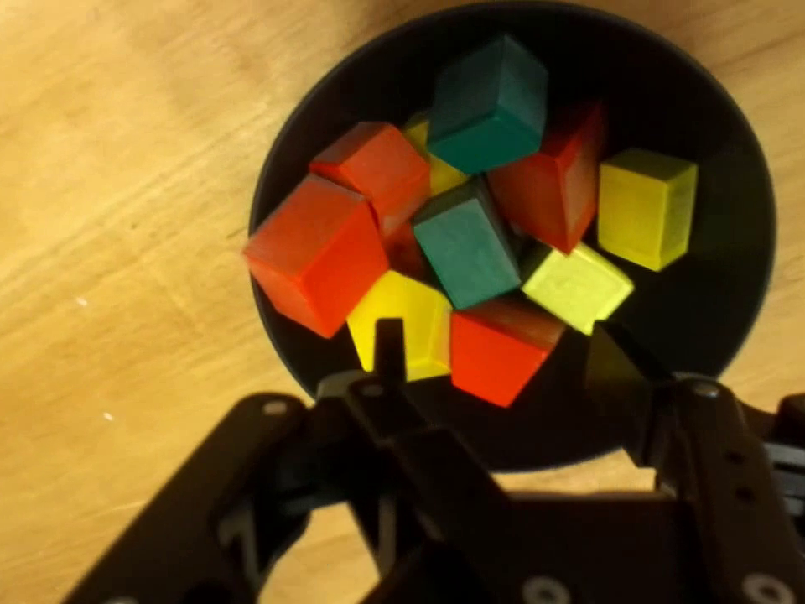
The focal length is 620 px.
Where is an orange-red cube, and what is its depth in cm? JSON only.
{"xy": [499, 356], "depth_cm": 23.9}
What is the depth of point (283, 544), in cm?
11.5
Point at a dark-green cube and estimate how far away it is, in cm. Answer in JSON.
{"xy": [487, 104], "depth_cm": 18.7}
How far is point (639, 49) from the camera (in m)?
0.17
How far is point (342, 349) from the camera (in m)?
0.26
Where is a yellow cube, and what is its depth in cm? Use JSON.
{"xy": [646, 210], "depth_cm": 21.5}
